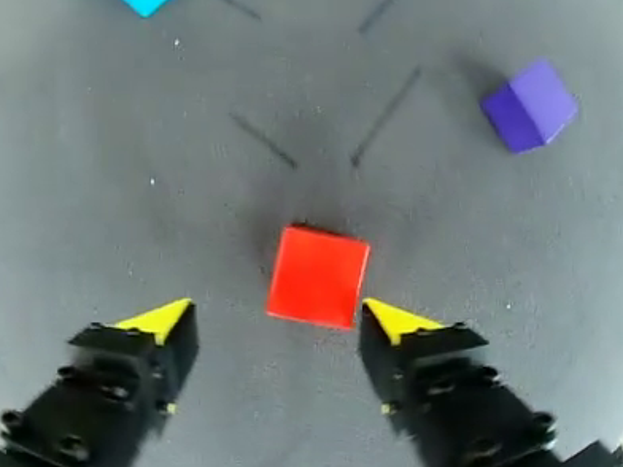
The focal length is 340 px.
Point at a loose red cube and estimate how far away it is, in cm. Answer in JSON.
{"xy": [320, 275], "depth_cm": 10.4}
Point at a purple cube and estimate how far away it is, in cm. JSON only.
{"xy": [530, 104], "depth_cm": 10.7}
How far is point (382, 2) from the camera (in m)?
0.145
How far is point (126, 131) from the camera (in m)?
0.144
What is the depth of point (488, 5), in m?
0.143
